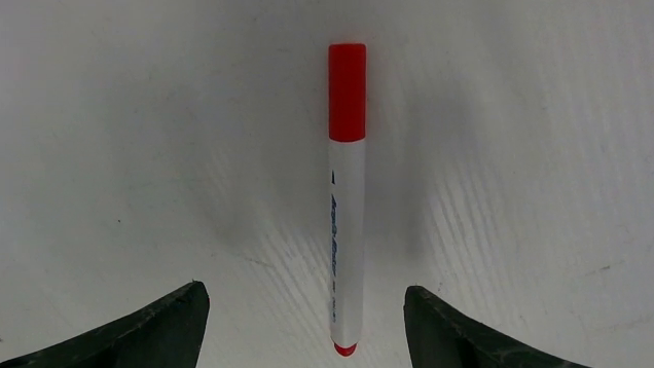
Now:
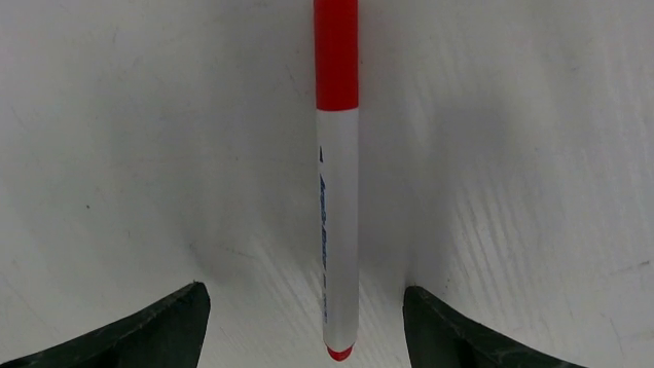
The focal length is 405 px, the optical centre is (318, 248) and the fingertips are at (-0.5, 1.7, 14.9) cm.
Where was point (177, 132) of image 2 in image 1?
[203, 156]
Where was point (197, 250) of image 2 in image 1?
[218, 259]
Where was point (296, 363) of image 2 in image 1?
[305, 359]
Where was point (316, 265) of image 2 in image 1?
[325, 271]
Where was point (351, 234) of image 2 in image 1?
[357, 245]
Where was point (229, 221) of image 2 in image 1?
[248, 234]
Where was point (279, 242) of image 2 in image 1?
[292, 251]
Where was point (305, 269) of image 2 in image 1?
[315, 274]
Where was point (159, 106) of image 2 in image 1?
[188, 133]
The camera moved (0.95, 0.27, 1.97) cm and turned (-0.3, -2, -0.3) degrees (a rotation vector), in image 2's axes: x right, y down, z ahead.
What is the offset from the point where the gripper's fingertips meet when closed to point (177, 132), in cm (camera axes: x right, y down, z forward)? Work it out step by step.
In image 1: (203, 156)
Lens distortion: small
Corrected for the turn = (203, 156) rotated by (0.3, 2, 0.3) degrees = (218, 154)
Shift in x = 218 - 177 = 41 px
Pixels from centre = 218 - 318 = -100 px
Depth = (focal length * move right - pixels from centre * move ahead) / shift = (405 * 0.95 - (-100) * 1.97) / 41 = (384.75 - (-197)) / 41 = 581.75 / 41 = 14.2 cm
Right of the camera = (x - centre x) * depth / focal length = (177 - 318) * 14.2 / 405 = -4.9 cm
Down from the camera = (y - centre y) * depth / focal length = (132 - 248) * 14.2 / 405 = -4.1 cm
Offset = (right, down, depth) - fingertips = (-4.9, -4.1, 14.2) - (-0.5, 1.7, 14.9) = (-4.4, -5.8, -0.7) cm
Would the fingertips close on that exact spot? no
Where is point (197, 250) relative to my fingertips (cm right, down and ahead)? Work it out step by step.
In image 1: (218, 259)
Lens distortion: small
Corrected for the turn = (218, 259) rotated by (0.3, 2, 0.3) degrees = (233, 256)
Shift in x = 233 - 197 = 36 px
Pixels from centre = 233 - 318 = -85 px
Depth = (focal length * move right - pixels from centre * move ahead) / shift = (405 * 0.95 - (-85) * 1.97) / 36 = (384.75 - (-167.45)) / 36 = 552.2 / 36 = 15.3 cm
Right of the camera = (x - centre x) * depth / focal length = (197 - 318) * 15.3 / 405 = -4.6 cm
Down from the camera = (y - centre y) * depth / focal length = (250 - 248) * 15.3 / 405 = 0.1 cm
Offset = (right, down, depth) - fingertips = (-4.6, 0.1, 15.3) - (-0.5, 1.7, 14.9) = (-4.1, -1.6, 0.4) cm
Would the fingertips close on that exact spot? maybe
